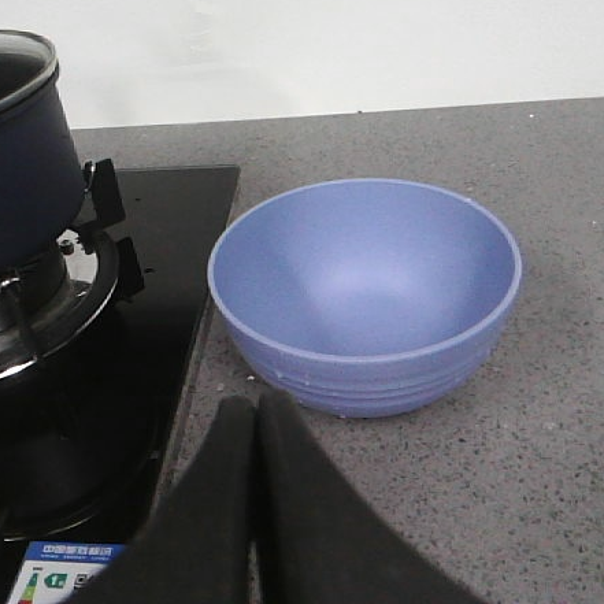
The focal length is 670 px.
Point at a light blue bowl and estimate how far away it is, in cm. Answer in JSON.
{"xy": [363, 295], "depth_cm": 39.7}
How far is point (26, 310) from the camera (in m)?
0.41
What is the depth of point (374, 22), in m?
0.58
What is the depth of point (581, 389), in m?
0.34
